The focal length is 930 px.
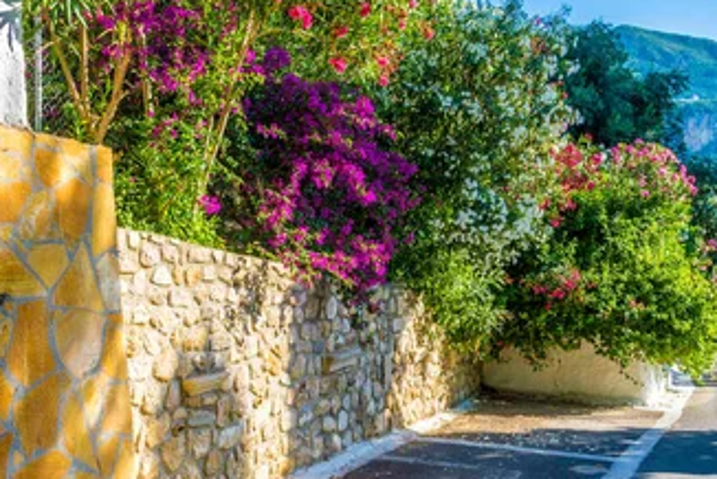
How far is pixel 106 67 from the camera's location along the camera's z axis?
778 centimetres

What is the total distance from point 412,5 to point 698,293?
780cm

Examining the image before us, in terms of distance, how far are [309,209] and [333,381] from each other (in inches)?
68.0

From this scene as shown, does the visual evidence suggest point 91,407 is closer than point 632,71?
Yes

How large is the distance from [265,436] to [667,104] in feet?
59.4

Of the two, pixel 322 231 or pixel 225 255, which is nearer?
pixel 225 255

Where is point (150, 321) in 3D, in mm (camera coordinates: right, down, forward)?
(-1321, 526, 6026)

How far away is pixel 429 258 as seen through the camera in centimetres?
1158

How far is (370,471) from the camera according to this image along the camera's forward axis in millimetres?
8599

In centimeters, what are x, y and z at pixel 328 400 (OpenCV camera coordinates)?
(-29, 160, 921)

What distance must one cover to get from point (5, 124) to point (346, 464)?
5224 millimetres

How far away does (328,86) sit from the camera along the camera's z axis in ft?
31.8

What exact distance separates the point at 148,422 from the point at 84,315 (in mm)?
1311

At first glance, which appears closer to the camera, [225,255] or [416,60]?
[225,255]

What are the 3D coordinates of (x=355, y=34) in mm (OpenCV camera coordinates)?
(-26, -1977, 8925)

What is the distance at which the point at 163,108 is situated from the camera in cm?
781

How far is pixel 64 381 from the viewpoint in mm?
4624

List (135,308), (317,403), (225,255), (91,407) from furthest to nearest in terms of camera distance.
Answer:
(317,403) > (225,255) > (135,308) > (91,407)

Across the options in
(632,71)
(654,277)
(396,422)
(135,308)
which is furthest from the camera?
(632,71)

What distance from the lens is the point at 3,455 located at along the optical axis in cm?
418

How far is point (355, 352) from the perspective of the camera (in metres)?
9.76

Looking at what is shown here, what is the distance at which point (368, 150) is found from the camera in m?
9.75

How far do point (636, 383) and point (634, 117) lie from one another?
31.1ft
